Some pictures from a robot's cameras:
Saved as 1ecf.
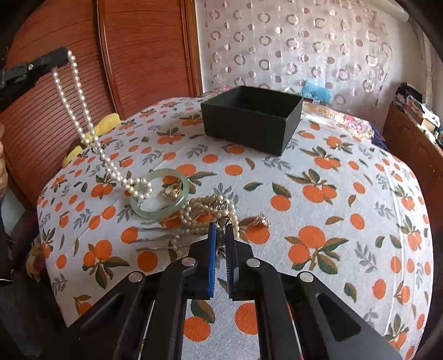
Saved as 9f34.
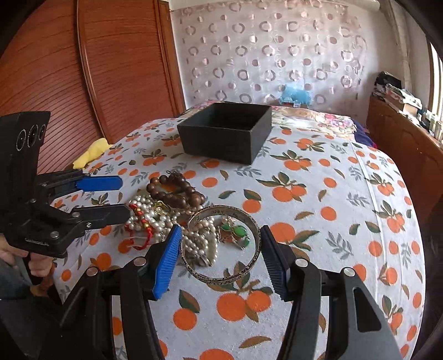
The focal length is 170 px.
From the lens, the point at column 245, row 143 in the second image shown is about 226mm away.
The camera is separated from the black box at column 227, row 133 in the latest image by 228mm.
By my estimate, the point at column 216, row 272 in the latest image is 142mm from the camera.
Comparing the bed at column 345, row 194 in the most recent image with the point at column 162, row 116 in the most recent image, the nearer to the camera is the bed at column 345, row 194 in the most recent image.
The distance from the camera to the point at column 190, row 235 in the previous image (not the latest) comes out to 151mm.
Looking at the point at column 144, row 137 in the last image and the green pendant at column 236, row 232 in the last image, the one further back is the point at column 144, row 137 in the last image.
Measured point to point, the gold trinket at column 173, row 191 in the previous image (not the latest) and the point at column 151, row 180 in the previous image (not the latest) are 41mm apart.
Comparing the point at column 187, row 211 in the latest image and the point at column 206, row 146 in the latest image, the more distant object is the point at column 206, row 146 in the latest image.
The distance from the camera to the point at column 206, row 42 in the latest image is 1556mm.
